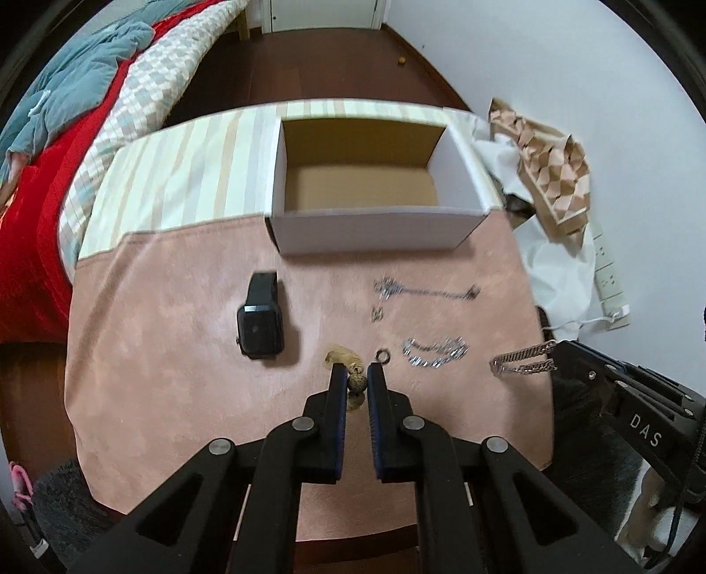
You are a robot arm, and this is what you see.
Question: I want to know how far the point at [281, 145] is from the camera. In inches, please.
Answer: 8.7 inches

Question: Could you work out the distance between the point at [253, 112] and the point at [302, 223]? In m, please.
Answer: 0.256 meters

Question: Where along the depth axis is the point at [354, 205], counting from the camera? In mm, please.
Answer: 269 millimeters

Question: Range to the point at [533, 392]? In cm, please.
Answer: 23.7 centimeters

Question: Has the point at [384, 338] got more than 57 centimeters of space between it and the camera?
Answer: Nope

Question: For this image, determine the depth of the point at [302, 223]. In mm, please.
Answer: 198 millimeters

